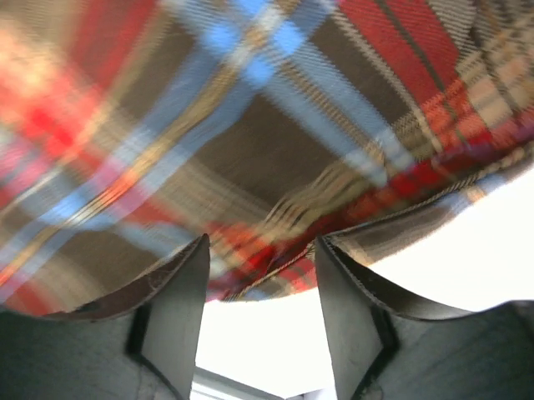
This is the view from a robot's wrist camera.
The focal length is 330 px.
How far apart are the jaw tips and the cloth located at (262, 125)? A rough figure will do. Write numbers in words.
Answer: six centimetres
